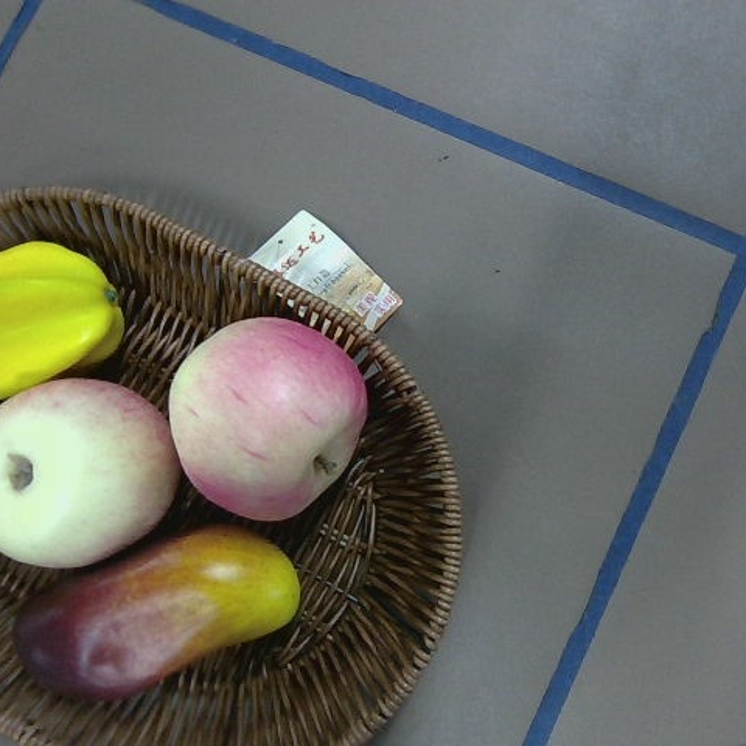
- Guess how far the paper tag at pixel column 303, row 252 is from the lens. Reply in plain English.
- From the lens, the paper tag at pixel column 303, row 252 is about 35.8cm away.
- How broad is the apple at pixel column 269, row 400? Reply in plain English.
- The physical width of the apple at pixel column 269, row 400 comes out to 7.9cm.
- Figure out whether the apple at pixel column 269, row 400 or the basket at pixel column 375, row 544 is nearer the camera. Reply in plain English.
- Weighing the basket at pixel column 375, row 544 against the apple at pixel column 269, row 400 for camera distance, the nearer is the apple.
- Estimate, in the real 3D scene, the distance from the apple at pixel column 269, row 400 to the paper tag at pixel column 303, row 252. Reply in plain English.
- The estimated distance from the paper tag at pixel column 303, row 252 to the apple at pixel column 269, row 400 is 11.0cm.
